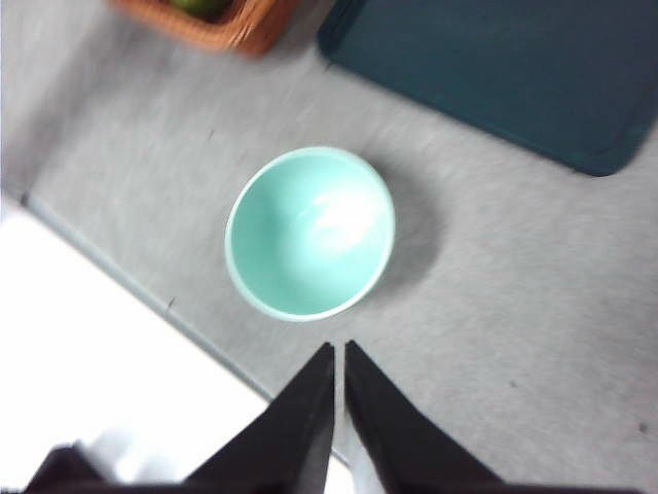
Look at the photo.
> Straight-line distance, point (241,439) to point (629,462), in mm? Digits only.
288
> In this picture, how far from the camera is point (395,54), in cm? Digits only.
38.2
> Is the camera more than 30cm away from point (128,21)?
Yes
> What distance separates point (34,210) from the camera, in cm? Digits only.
47.5
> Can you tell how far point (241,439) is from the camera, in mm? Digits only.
77
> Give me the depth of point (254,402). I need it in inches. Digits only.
13.9
